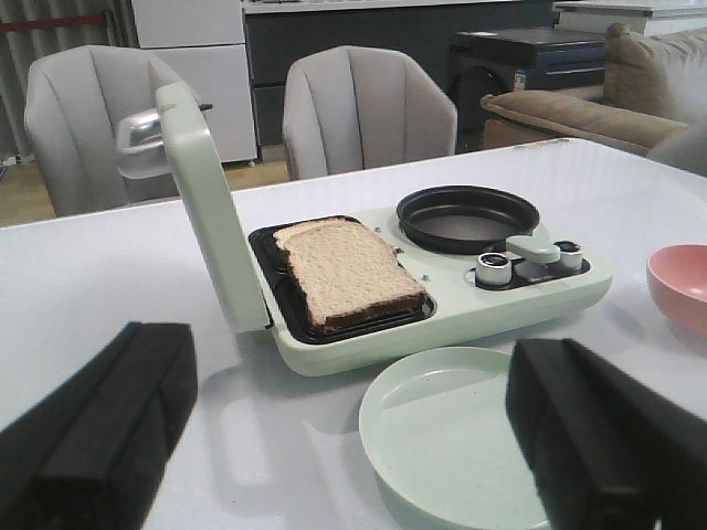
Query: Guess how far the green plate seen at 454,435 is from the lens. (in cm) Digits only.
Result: 42.8
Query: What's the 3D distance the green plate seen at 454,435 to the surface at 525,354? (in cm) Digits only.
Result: 35.6
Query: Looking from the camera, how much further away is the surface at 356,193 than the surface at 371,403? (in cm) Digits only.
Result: 47.4
